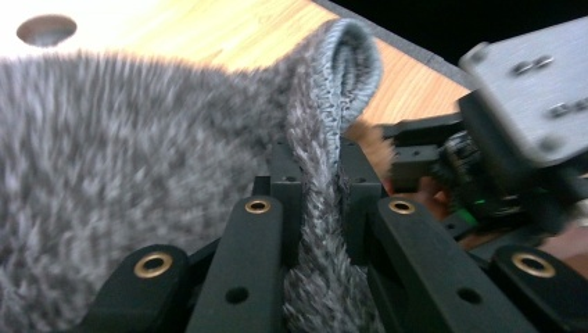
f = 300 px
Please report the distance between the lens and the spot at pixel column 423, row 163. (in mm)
168 mm
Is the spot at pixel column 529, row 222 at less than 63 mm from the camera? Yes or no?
No
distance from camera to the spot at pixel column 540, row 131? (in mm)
105 mm
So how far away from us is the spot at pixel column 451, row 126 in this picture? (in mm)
165 mm
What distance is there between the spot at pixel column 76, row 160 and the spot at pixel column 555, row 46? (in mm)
221 mm
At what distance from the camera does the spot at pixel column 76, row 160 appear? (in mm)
157 mm
